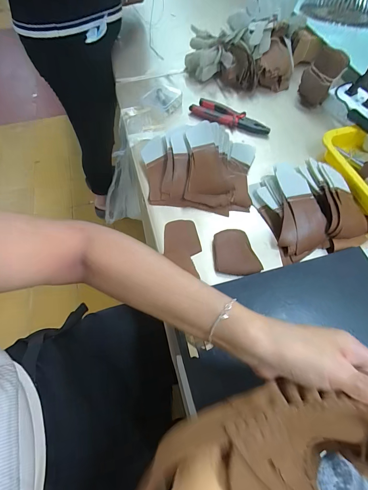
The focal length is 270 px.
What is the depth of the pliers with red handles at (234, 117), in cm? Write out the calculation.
Opposite edges: (190, 105), (270, 131)
Actual size: about 18.8 cm
Size in the image = sqrt((270 - 190)^2 + (131 - 105)^2) = 84 px
Distance from the camera = focal length * actual size / size in the image = 270 * 18.8 / 84 = 60.4 cm
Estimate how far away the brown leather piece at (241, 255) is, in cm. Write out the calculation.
Opposite edges: (214, 266), (262, 266)
Actual size: about 7.9 cm
Size in the image = 262 - 214 = 48 px
Distance from the camera = focal length * actual size / size in the image = 270 * 7.9 / 48 = 44.4 cm
